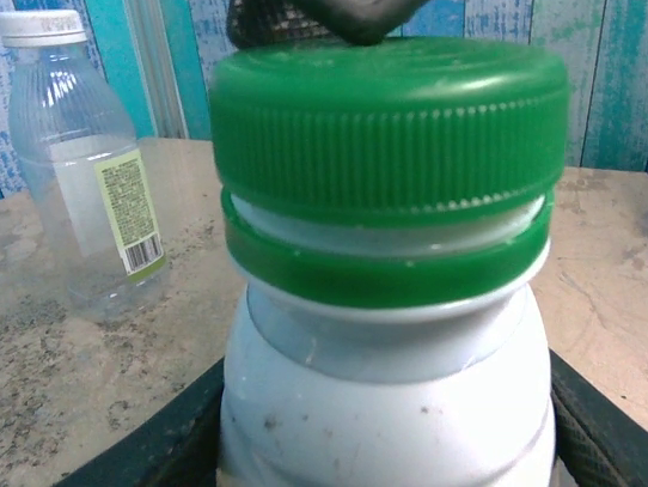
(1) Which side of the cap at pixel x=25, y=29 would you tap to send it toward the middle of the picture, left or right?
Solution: Left
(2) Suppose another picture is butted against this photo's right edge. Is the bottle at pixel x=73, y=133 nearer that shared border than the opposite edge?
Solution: No
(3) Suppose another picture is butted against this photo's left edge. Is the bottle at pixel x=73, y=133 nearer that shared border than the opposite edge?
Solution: Yes
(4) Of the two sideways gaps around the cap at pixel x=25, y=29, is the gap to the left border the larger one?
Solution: No
